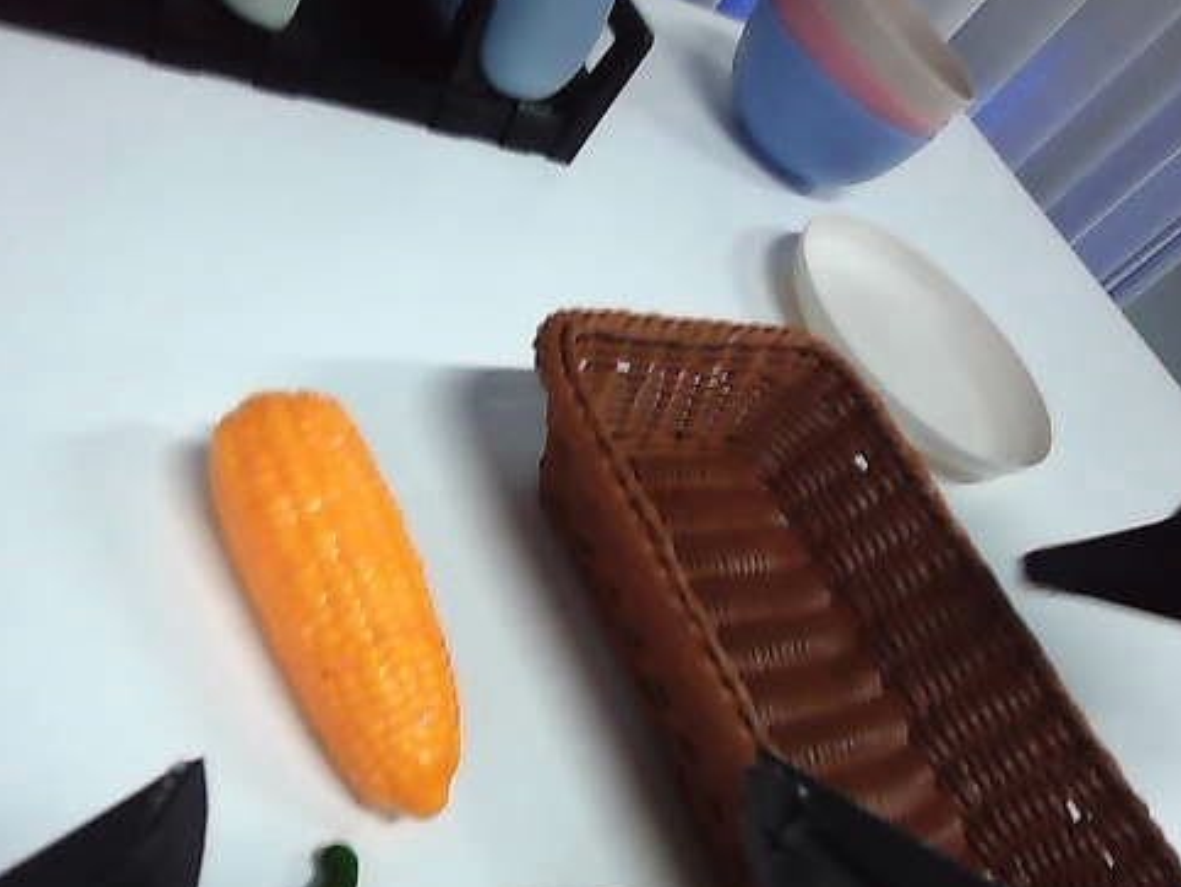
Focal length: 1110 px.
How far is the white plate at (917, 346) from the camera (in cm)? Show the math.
Physical span ≈ 19.9 cm
Opposite edges: (807, 225), (1029, 467)
Span in the image = √((1029 - 807)² + (467 - 225)²) = 328 px
Distance from the camera = focal length × physical span / span in the image = 1110 × 19.9 / 328 = 67.3 cm
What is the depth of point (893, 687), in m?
0.473
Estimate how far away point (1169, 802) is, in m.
0.561
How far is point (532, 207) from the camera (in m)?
0.587
